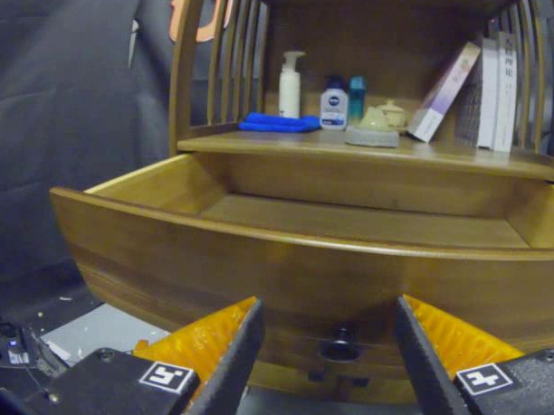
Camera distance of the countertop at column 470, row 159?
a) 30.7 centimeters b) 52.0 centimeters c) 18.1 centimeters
a)
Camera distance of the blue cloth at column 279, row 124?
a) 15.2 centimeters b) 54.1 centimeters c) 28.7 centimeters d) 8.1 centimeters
b)
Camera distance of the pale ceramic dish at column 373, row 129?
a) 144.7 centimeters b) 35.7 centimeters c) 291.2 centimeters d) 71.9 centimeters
b)
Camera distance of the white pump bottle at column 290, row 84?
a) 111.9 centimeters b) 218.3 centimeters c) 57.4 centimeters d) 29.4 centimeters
c)
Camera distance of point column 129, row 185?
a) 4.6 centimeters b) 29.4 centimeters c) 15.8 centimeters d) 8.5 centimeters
b)
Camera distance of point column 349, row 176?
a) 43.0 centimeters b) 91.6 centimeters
a)
